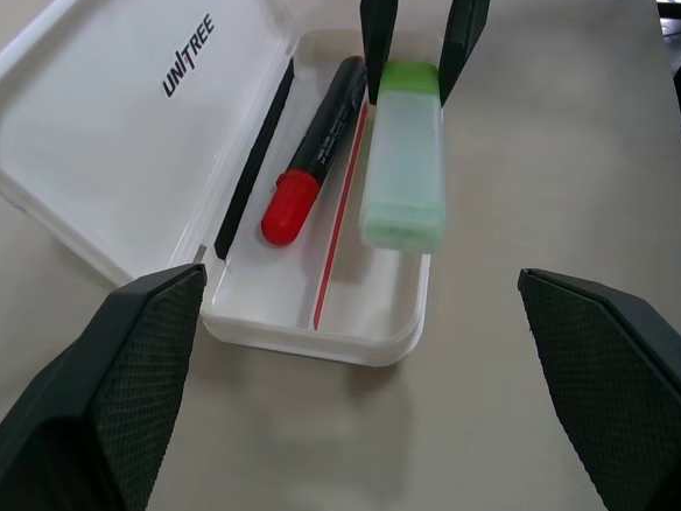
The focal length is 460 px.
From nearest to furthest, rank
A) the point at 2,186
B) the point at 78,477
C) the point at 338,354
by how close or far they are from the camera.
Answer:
the point at 78,477
the point at 2,186
the point at 338,354

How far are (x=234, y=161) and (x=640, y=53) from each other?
0.772 feet

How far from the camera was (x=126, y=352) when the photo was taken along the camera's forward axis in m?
0.064

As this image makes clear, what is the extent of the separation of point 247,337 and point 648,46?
0.905ft

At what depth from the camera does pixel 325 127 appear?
22.4 cm

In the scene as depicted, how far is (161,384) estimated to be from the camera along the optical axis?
7.5 cm

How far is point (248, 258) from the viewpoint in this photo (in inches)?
8.12

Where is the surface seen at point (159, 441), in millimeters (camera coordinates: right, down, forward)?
(-29, 30, 74)

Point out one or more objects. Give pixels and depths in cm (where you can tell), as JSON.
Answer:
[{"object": "red marker", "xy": [313, 151], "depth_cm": 21.6}, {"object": "green highlighter", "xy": [404, 168]}]

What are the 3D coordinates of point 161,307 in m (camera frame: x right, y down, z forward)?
(-0.030, 0.009, 0.076)

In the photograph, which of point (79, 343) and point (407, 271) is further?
point (407, 271)

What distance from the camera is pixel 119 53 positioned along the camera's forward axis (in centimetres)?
16.4

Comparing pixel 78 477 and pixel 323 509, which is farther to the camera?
pixel 323 509

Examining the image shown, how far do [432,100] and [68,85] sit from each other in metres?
0.127

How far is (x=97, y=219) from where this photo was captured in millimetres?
157

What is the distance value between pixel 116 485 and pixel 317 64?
0.254 metres

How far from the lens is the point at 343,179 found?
0.225 m

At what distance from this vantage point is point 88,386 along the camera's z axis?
58mm
